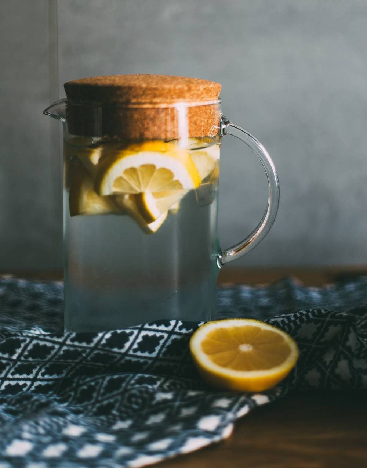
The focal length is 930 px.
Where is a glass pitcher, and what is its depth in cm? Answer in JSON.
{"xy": [145, 199], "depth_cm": 60.1}
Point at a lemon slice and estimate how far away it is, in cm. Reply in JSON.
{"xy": [243, 354], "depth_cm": 57.6}
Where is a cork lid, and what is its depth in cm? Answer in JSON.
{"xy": [141, 90], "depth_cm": 58.5}
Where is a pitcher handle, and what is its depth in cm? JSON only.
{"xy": [271, 197], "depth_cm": 66.2}
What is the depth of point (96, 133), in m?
0.603
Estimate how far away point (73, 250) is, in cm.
63.9
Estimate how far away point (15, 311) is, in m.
0.721
